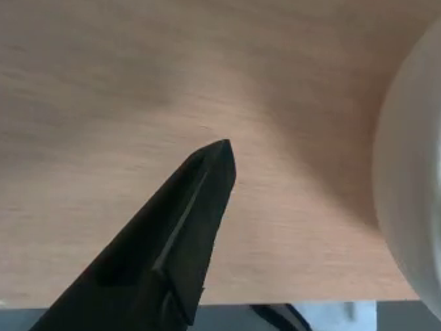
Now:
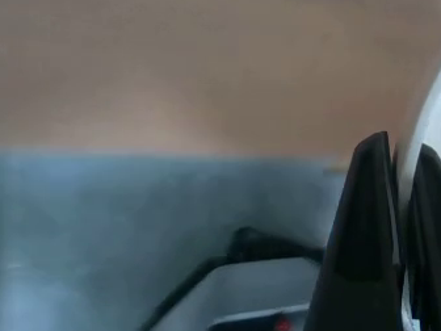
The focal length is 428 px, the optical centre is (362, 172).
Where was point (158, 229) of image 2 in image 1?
hidden
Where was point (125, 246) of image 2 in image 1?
hidden
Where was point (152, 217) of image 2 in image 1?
hidden
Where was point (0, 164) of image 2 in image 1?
out of view
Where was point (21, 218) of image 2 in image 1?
out of view
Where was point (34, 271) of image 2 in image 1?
out of view
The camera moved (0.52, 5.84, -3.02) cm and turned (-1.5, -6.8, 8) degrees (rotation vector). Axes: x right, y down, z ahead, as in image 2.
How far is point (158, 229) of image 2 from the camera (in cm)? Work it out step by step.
Match in image 1: hidden, so can't triangulate
Depth by eye ≈ 85.5 cm
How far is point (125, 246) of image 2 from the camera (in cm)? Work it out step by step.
Match in image 1: hidden, so can't triangulate
Depth by eye ≈ 83.2 cm
